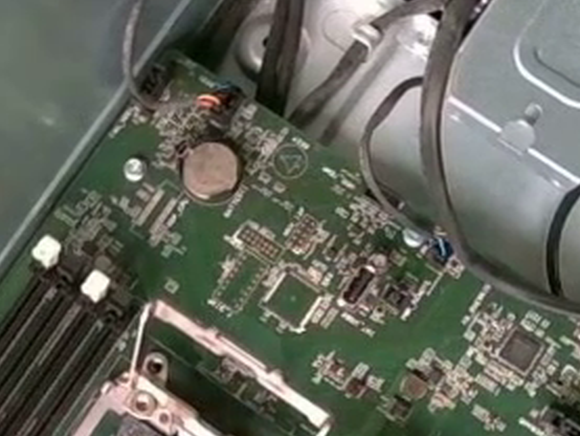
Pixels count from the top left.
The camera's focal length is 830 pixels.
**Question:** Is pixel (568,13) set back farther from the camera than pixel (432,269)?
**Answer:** no

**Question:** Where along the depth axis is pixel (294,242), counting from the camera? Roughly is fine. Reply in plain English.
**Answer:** Approximately 290 millimetres.

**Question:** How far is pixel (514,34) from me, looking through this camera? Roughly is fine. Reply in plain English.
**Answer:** It's roughly 213 millimetres from the lens.

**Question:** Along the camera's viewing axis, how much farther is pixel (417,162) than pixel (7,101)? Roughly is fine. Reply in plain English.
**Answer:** It's 72 millimetres farther away.

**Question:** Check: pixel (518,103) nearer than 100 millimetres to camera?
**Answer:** no

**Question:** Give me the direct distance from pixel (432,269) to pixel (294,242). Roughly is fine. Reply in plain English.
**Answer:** Roughly 49 millimetres.

